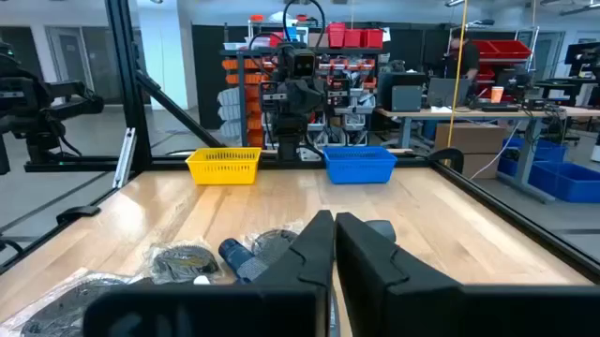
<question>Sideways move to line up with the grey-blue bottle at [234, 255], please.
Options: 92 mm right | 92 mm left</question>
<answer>92 mm left</answer>
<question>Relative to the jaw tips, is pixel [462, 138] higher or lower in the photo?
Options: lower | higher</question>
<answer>higher</answer>
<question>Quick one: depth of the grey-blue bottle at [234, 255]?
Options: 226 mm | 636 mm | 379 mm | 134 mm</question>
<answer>379 mm</answer>
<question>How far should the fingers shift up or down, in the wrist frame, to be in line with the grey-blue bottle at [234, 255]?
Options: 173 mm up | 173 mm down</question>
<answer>173 mm down</answer>
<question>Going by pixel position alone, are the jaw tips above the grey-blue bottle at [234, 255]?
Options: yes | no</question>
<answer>yes</answer>
